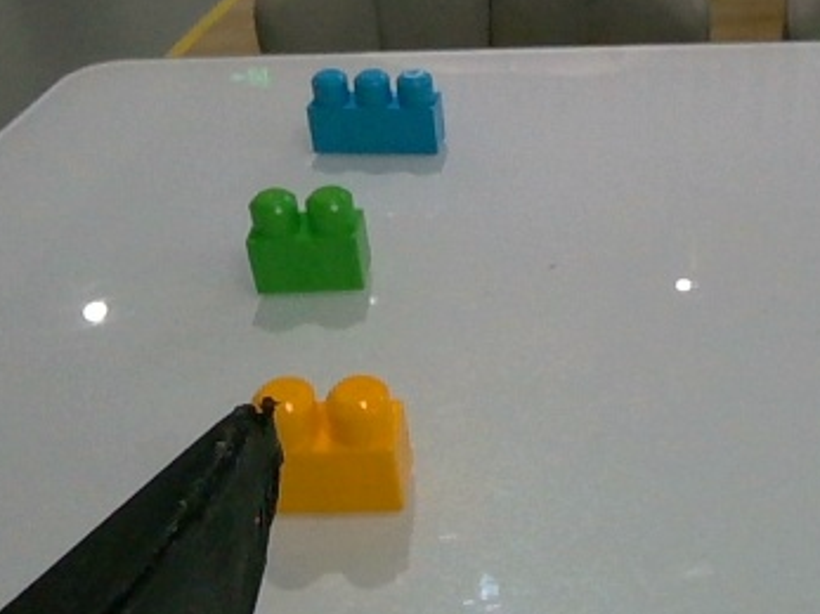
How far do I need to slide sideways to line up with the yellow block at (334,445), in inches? From here, 3.9 in to the left.
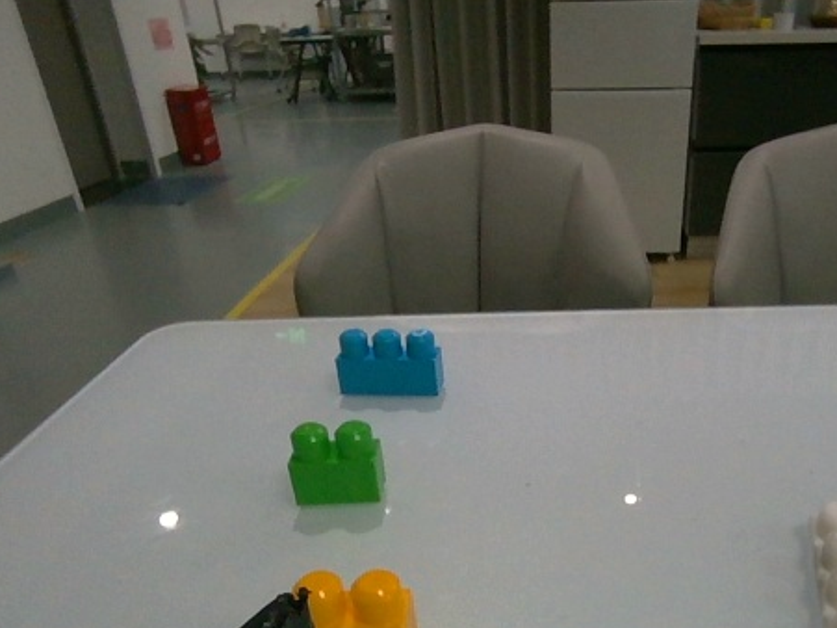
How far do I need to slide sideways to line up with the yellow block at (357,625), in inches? From here, 3.9 in to the left.
